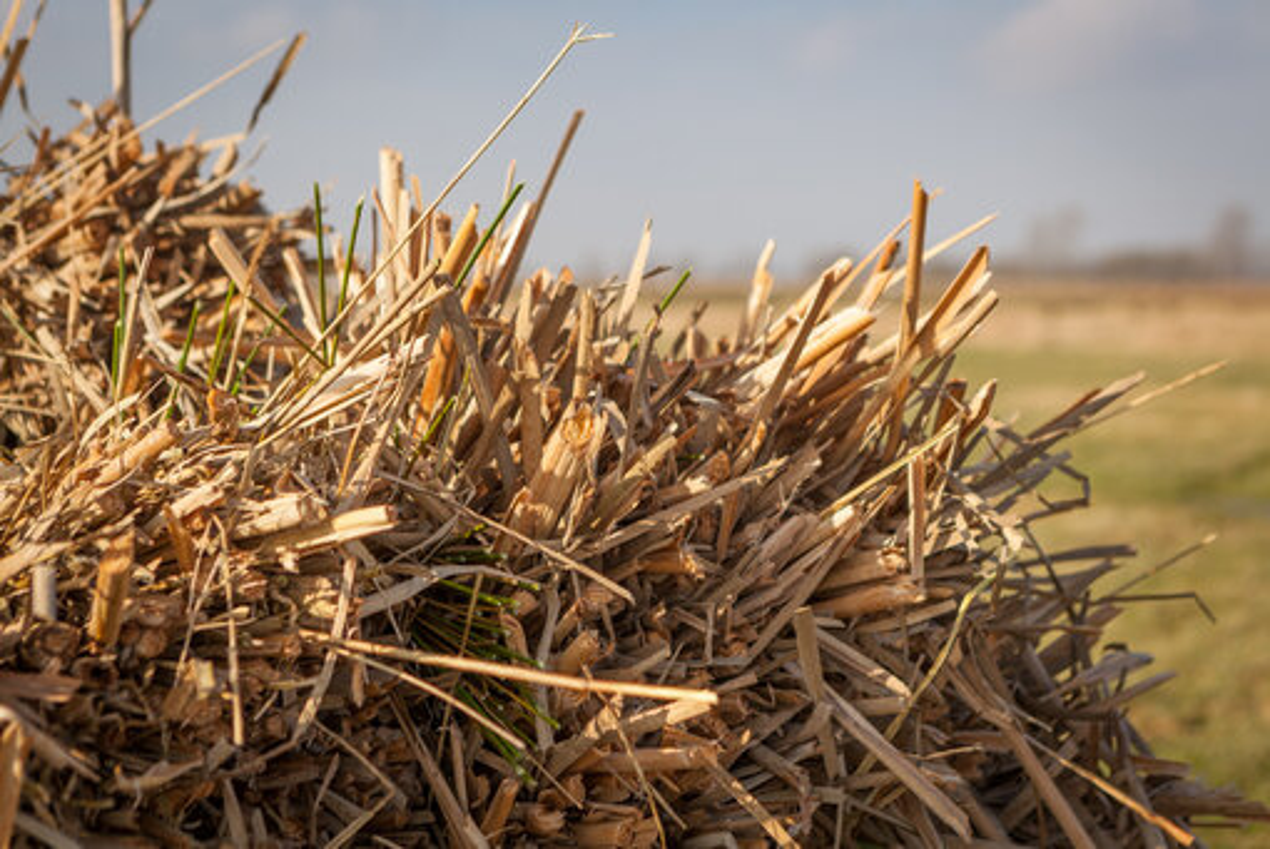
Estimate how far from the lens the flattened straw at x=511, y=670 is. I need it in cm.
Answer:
approx. 82.8 cm
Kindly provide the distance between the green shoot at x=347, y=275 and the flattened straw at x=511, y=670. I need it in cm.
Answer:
approx. 22.1 cm
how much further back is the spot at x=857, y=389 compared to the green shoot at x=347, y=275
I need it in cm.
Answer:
approx. 19.8 cm
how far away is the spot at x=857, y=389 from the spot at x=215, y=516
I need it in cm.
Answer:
approx. 43.0 cm
